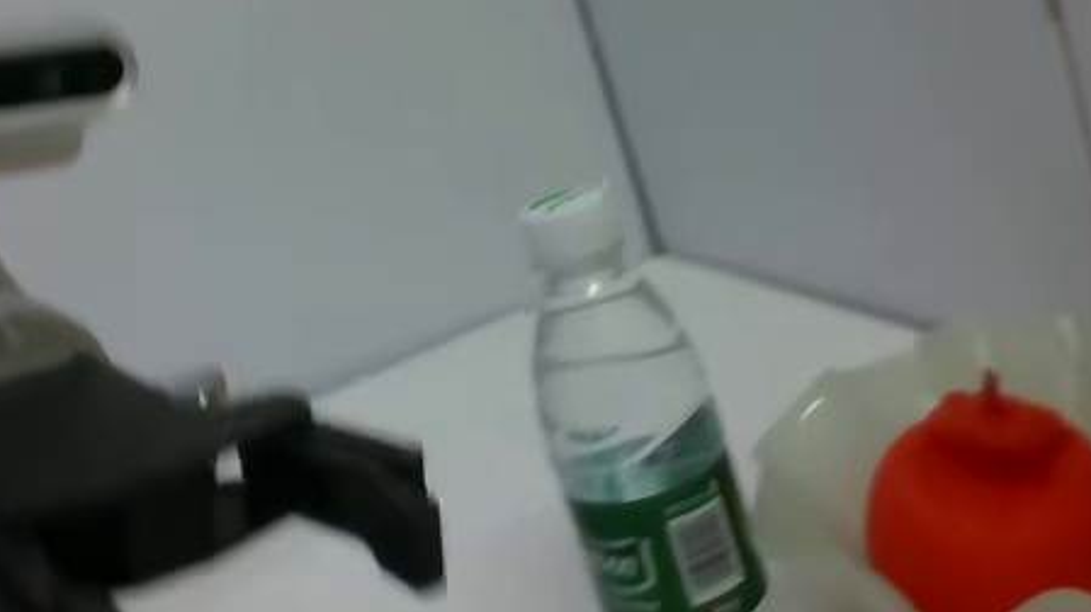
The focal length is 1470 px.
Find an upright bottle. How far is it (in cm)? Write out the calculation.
Location: (635, 460)
Edge pixels: (554, 474), (722, 425)
Apparent size = √((722 - 554)² + (474 - 425)²) = 175 px
True size ≈ 5.8 cm
Distance = focal length × true size / apparent size = 1470 × 5.8 / 175 = 48.7 cm
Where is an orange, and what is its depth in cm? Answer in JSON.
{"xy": [1004, 501], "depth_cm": 46.6}
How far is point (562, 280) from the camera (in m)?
0.482
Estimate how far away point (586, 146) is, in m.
0.943
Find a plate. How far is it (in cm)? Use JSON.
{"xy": [837, 438], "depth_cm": 55.2}
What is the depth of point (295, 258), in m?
0.889
